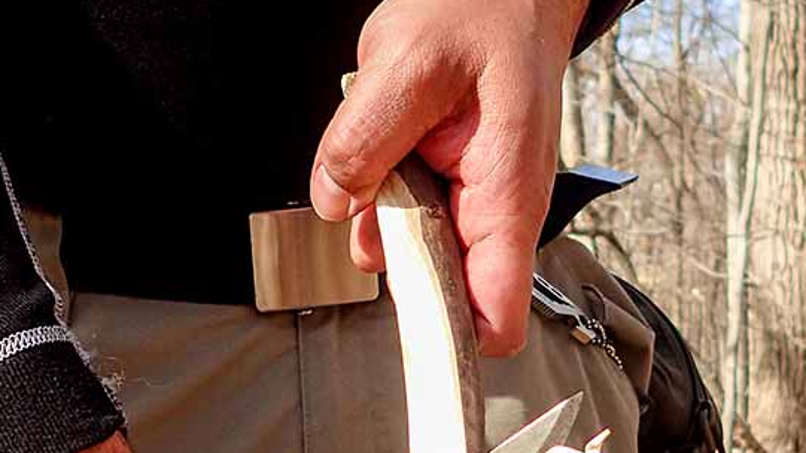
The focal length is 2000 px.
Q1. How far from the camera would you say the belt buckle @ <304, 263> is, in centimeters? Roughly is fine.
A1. Its depth is about 81 cm.

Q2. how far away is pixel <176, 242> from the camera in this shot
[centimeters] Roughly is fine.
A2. Maybe 81 cm.

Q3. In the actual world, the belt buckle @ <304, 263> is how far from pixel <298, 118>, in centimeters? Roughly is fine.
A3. About 6 cm apart.

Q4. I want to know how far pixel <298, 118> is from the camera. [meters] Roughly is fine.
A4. Pixel <298, 118> sits about 0.82 m away.

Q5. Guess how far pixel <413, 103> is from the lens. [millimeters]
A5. Looks like 670 mm.

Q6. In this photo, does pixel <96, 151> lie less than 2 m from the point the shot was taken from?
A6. yes

